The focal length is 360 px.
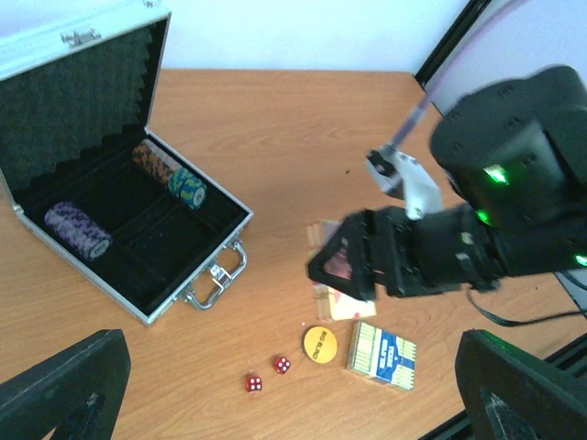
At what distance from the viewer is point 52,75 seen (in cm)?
31.6

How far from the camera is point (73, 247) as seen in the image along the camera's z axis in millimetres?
416

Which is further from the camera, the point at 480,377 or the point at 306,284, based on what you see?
the point at 306,284

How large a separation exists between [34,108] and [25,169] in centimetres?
9.6

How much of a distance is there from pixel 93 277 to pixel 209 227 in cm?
15.8

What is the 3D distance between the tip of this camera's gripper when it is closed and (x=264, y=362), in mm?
383

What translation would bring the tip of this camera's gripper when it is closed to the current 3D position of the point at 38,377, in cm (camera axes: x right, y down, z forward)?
(-4.7, -0.6, -3.0)

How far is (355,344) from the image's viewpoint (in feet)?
1.582

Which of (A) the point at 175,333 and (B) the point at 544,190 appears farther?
(A) the point at 175,333

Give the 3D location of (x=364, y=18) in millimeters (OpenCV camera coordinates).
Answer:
(156, -425, 743)

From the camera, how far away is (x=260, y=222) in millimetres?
554

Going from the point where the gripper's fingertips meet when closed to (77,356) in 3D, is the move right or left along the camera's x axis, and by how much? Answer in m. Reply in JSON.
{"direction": "left", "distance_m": 0.046}

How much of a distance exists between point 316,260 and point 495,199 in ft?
0.534

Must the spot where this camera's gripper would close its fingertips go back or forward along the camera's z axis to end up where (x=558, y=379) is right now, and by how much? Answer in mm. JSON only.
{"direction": "back", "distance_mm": 31}

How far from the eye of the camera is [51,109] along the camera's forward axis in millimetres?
353

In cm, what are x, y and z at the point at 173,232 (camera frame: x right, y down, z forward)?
(-15.9, 1.4, 49.1)

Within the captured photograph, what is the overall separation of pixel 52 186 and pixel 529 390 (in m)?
0.504

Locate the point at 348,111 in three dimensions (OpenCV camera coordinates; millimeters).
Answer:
(124, -237, 767)

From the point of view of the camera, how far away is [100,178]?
0.479 metres

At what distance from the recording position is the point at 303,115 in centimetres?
71.4

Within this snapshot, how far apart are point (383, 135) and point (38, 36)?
62.6cm

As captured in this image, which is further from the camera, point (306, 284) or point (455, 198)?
point (455, 198)

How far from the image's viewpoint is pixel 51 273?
1.388 feet

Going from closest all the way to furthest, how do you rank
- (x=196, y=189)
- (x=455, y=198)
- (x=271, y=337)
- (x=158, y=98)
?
(x=271, y=337) < (x=196, y=189) < (x=158, y=98) < (x=455, y=198)

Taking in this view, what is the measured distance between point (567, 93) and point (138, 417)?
1.466 ft

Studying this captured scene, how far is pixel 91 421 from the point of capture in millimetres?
80

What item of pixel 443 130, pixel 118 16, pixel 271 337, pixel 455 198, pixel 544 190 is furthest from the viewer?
pixel 455 198
